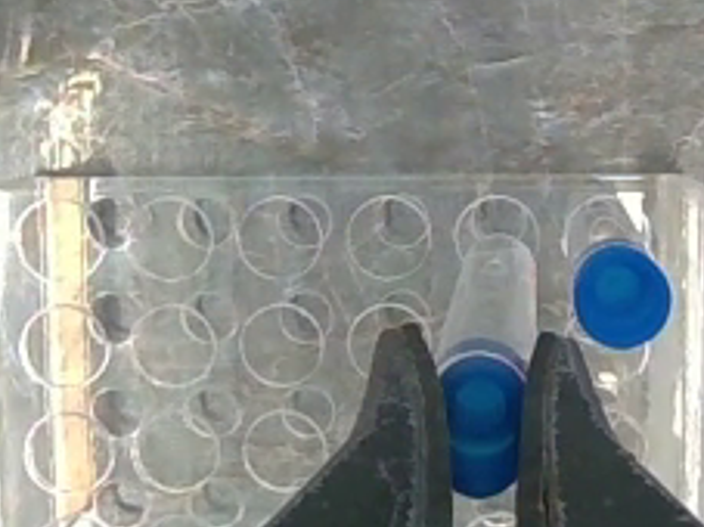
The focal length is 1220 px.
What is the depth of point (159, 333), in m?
0.244
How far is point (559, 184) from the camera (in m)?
0.242
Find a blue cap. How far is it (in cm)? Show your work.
Pixel: (618, 283)
Edge pixels: (623, 243), (623, 348)
Apparent size = 348 - 243 = 105 px
True size ≈ 1.4 cm
Depth = focal length * true size / apparent size = 1220 * 1.4 / 105 = 16.3 cm
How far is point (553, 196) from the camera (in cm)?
24.3
